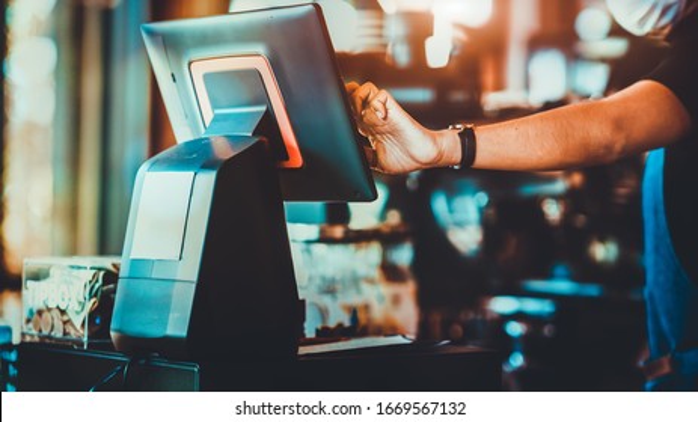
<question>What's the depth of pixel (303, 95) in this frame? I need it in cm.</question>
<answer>167 cm</answer>
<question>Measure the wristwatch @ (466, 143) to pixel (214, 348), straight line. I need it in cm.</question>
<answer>45 cm</answer>
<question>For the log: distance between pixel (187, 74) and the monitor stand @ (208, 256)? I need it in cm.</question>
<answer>31 cm</answer>
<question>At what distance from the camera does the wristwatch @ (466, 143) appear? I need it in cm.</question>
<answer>182 cm</answer>
